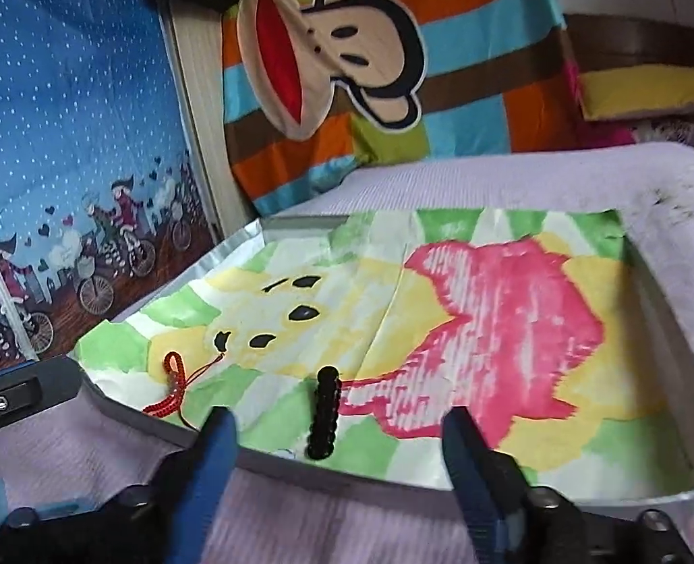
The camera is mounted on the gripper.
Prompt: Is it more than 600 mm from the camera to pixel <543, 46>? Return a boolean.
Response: true

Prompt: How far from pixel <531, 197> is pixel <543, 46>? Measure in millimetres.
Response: 1094

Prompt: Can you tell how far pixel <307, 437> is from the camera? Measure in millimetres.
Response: 203

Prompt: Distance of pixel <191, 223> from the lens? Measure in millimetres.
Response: 1225

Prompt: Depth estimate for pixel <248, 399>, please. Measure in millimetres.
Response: 231

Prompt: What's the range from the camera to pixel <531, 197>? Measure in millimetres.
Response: 401

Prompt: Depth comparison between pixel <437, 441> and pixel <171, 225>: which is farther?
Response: pixel <171, 225>

